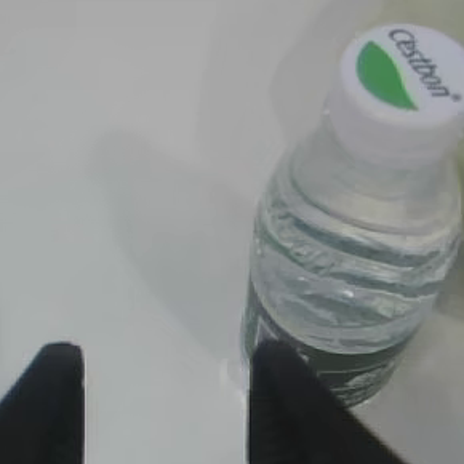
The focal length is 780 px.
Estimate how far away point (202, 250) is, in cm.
35.6
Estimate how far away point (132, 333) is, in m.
0.334
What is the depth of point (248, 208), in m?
0.368
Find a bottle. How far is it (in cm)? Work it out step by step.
Position in the image: (359, 213)
Edges: (278, 165), (457, 248)
Apparent size = sqrt((457 - 278)^2 + (248 - 165)^2) = 197 px
Physical size: about 5.3 cm
Distance from the camera = focal length * physical size / apparent size = 780 * 5.3 / 197 = 21.0 cm
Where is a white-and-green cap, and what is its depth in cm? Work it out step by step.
Position in the image: (400, 109)
Edges: (381, 164), (427, 27)
Apparent size = sqrt((427 - 381)^2 + (164 - 27)^2) = 145 px
Physical size: about 3.3 cm
Distance from the camera = focal length * physical size / apparent size = 780 * 3.3 / 145 = 17.8 cm
